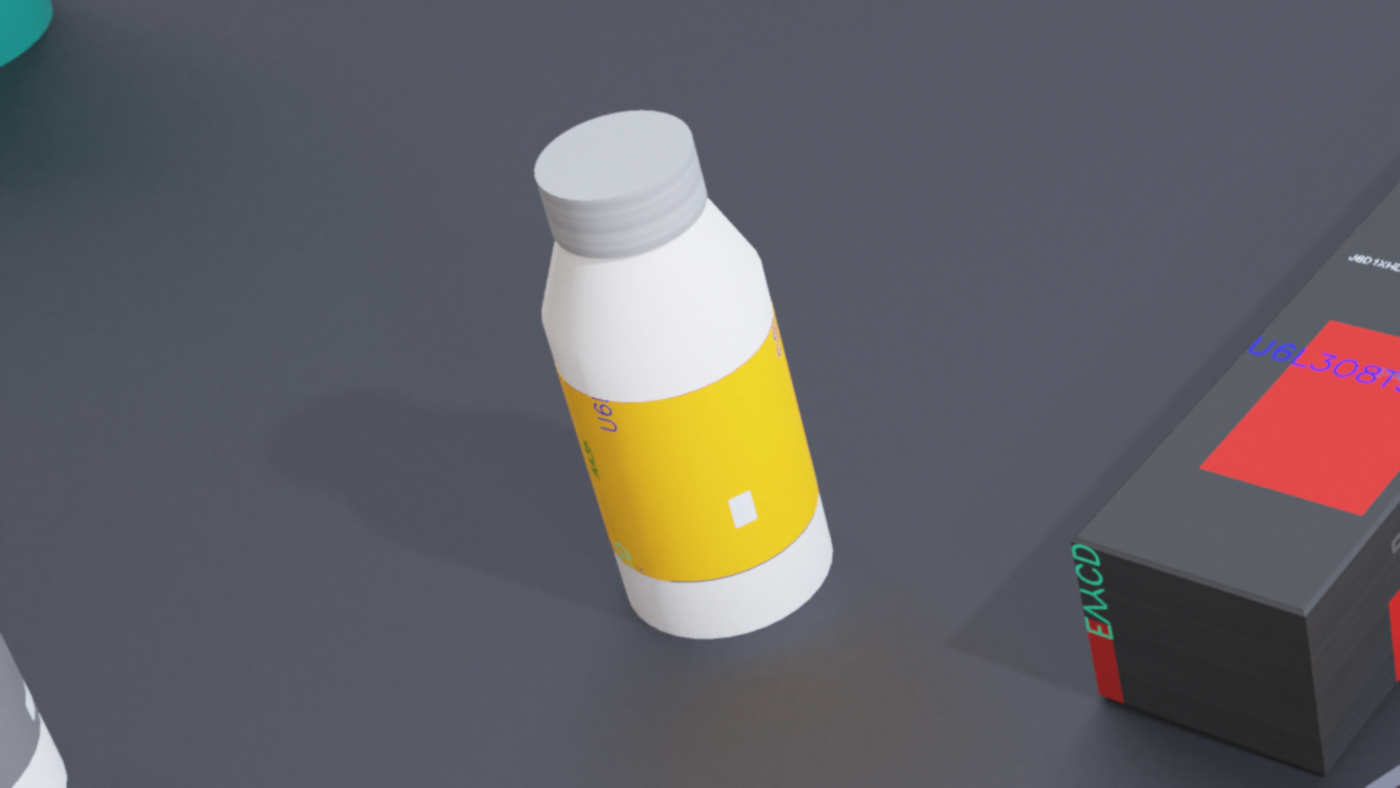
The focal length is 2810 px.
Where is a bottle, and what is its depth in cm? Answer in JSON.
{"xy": [677, 383], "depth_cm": 52.5}
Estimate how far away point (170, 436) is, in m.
0.66
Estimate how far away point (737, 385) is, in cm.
53.1
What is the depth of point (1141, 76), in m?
0.70
